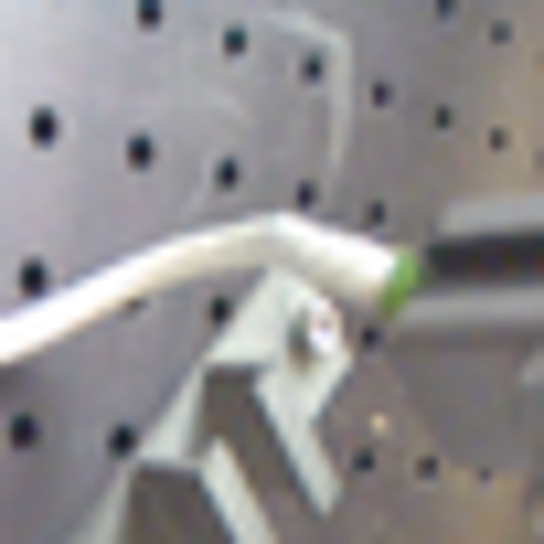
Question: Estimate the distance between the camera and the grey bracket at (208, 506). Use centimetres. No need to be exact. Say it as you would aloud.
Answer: twenty-three centimetres

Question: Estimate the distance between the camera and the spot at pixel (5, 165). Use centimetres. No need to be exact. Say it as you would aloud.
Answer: twenty-three centimetres

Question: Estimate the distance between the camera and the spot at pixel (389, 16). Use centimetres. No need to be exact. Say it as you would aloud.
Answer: thirty centimetres

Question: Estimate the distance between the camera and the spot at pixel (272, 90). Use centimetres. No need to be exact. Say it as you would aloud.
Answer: twenty-eight centimetres

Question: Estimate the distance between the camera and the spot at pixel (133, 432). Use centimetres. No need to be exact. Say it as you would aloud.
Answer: twenty-five centimetres

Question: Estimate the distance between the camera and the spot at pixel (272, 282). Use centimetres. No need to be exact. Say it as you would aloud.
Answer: twenty-seven centimetres

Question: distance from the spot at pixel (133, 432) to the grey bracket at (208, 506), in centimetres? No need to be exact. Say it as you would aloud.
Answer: three centimetres

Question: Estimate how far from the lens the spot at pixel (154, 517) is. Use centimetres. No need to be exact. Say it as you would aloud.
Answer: twenty-five centimetres

